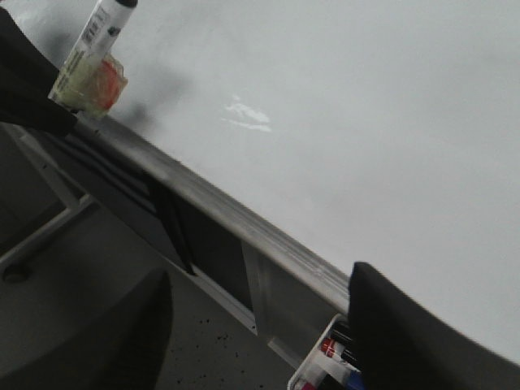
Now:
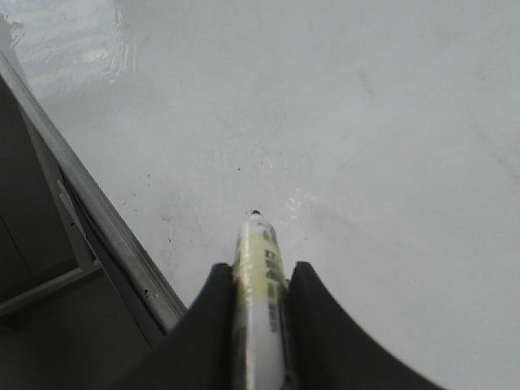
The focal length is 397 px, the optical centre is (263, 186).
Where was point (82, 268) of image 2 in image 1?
[70, 208]
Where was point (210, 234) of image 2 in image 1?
[137, 60]
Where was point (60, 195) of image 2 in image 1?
[22, 137]
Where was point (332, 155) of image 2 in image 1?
out of view
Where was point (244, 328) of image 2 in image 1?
moved
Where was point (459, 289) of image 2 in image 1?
[335, 14]
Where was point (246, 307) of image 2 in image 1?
moved
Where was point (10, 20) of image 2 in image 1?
out of view
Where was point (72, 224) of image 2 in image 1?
[45, 166]
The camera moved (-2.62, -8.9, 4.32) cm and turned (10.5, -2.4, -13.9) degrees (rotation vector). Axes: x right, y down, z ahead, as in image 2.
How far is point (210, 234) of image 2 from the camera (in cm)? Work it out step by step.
In image 1: (137, 60)
Lens distortion: small
With the camera's turn undone = (137, 60) rotated by (-10.5, 2.4, 13.9) degrees = (184, 114)
Disparity in y = 114 - 234 = -120 px
Pixels from centre = 114 - 186 = -72 px
Depth = (focal length * move down - pixels from centre * move ahead) / disparity = (397 * (-8.9) - (-72) * 4.32) / (-120) = (-3533.3 - (-311.04)) / (-120) = -3222.26 / (-120) = 26.9 cm
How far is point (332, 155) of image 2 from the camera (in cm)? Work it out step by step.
In image 1: out of view, so can't triangulate
Estimated depth ≈ 24.0 cm
